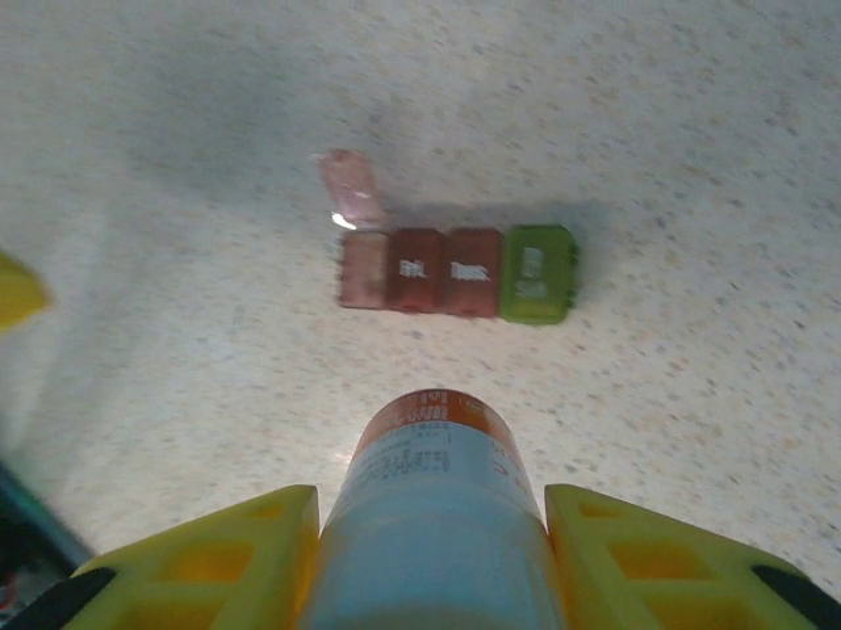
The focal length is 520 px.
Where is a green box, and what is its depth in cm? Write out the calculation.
Location: (539, 252)
Edges: (535, 322), (541, 225)
Apparent span = √((541 − 535)² + (322 − 225)²) = 97 px
Physical span ≈ 4.0 cm
Depth = focal length × physical span / apparent span = 520 × 4.0 / 97 = 21.4 cm
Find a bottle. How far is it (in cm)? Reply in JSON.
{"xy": [436, 541], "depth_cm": 7.3}
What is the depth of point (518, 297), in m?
0.215
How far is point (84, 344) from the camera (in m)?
0.387
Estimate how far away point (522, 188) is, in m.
0.240
